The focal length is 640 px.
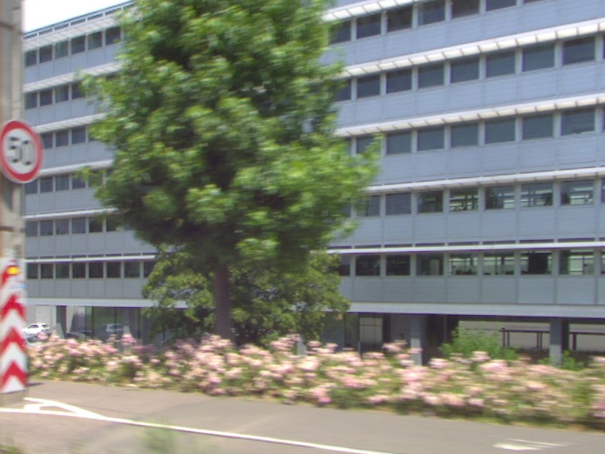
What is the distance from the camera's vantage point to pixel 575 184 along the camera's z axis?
35039mm

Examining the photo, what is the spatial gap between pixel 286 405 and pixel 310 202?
259 cm

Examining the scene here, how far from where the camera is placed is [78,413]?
709 cm

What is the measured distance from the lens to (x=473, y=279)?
36631 mm

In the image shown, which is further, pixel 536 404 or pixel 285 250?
pixel 285 250

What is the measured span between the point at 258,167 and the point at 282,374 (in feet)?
8.71

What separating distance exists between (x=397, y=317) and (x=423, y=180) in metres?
12.7

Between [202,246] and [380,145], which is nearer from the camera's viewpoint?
[202,246]

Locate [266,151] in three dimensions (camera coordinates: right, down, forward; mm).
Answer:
(-482, -910, 8308)

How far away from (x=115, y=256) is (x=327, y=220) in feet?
127

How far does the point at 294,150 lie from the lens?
29.8 feet

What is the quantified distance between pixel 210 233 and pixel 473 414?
416cm

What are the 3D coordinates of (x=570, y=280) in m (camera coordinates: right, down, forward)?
(13.35, 2.73, 34.72)

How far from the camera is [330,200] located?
8838 millimetres

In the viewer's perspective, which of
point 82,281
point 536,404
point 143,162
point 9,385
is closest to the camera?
point 536,404

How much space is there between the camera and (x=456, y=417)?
23.5 feet

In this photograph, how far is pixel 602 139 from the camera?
34.8 m

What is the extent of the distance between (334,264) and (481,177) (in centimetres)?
1373

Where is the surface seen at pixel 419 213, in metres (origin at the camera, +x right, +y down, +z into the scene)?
(6.51, -0.68, 38.35)

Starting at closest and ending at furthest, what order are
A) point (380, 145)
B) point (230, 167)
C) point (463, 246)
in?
point (230, 167) → point (380, 145) → point (463, 246)

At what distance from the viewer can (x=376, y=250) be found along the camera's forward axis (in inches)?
1481

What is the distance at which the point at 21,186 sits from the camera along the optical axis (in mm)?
7597

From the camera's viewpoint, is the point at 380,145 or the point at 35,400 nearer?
the point at 35,400
